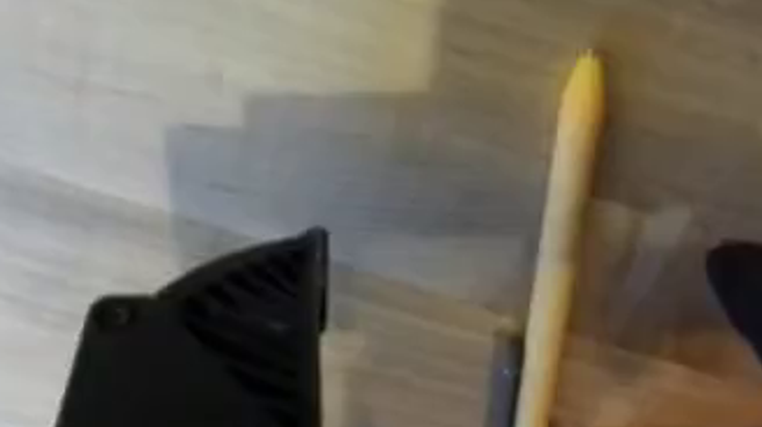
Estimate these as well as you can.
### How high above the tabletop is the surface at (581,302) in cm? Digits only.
0.0

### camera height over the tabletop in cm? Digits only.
21.4

